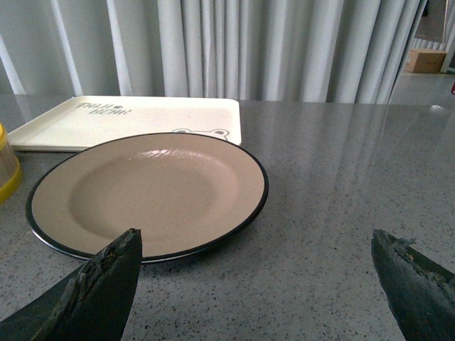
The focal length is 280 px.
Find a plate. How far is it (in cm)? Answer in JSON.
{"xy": [187, 188], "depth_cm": 32.8}
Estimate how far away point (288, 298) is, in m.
0.222
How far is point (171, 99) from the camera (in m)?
0.658
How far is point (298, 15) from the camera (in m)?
0.630
